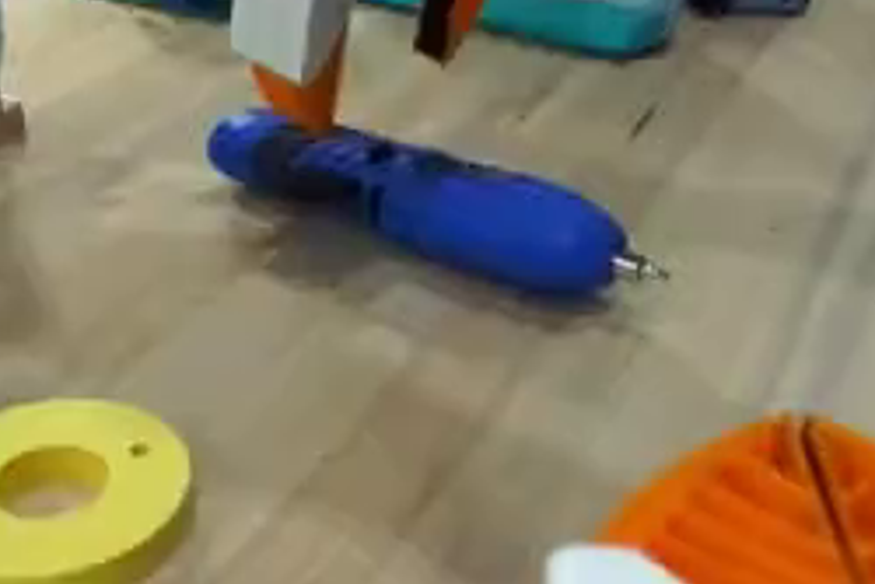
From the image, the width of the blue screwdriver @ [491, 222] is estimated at 4 cm.
